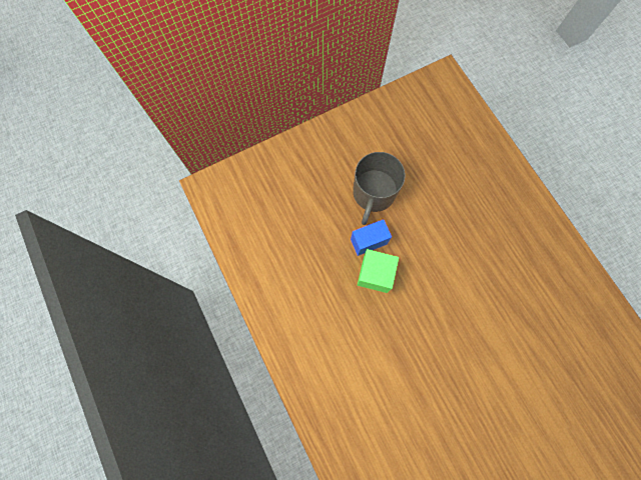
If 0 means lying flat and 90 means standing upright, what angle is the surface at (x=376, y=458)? 0°
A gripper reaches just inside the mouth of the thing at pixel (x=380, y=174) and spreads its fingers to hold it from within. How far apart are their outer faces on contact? 3.4 inches
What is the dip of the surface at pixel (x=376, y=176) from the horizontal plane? 2°
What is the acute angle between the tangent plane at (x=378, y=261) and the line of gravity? 90°
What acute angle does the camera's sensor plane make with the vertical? 75°
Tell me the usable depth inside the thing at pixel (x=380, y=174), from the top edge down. 2.9 inches
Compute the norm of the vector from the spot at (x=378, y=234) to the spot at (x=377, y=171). 5.9 inches
